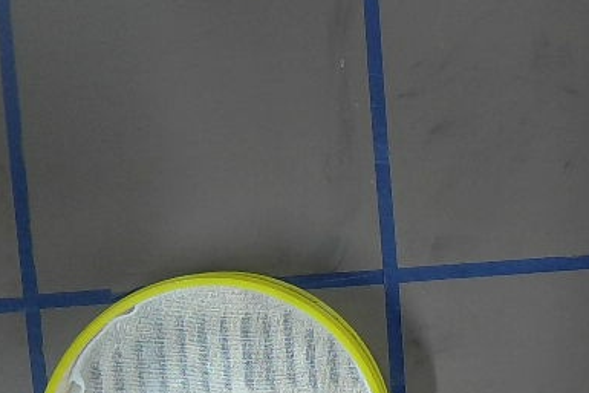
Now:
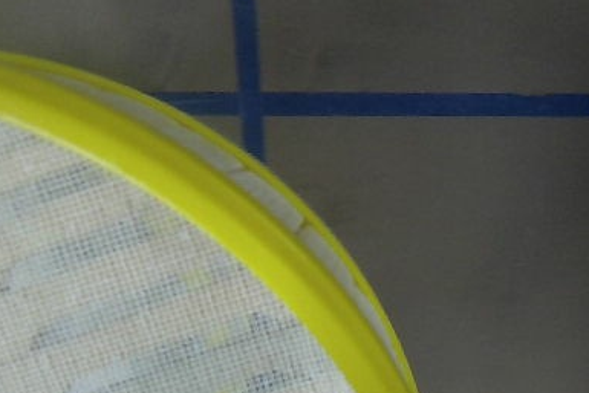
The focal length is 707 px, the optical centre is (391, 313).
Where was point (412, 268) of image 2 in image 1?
[502, 376]
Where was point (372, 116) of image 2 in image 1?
[469, 278]
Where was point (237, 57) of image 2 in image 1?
[382, 248]
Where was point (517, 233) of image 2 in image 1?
[572, 347]
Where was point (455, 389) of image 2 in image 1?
out of view
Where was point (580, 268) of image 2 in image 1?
out of view
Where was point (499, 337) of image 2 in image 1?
out of view
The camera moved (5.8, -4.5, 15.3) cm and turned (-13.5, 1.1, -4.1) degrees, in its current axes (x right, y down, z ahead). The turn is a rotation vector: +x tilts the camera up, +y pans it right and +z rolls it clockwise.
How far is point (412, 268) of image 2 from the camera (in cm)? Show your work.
Same point in image 1: (502, 376)
Lens distortion: small
Without the rotation = (502, 376) rotated by (13.5, -1.1, 4.1) degrees = (490, 216)
Shift in x = 490 - 412 = 78 px
Pixels from centre = 490 - 391 = 99 px
Depth = (focal length × move right - pixels from centre × move ahead) / shift = (707 × 5.8 - 99 × 15.3) / 78 = (4100.6 - 1514.7) / 78 = 2585.9 / 78 = 33.2 cm
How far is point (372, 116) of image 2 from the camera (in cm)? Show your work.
Same point in image 1: (469, 278)
Lens distortion: small
Without the rotation = (469, 278) rotated by (13.5, -1.1, 4.1) degrees = (467, 112)
Shift in x = 467 - 372 = 95 px
Pixels from centre = 467 - 391 = 76 px
Depth = (focal length × move right - pixels from centre × move ahead) / shift = (707 × 5.8 - 76 × 15.3) / 95 = (4100.6 - 1162.8) / 95 = 2937.8 / 95 = 30.9 cm
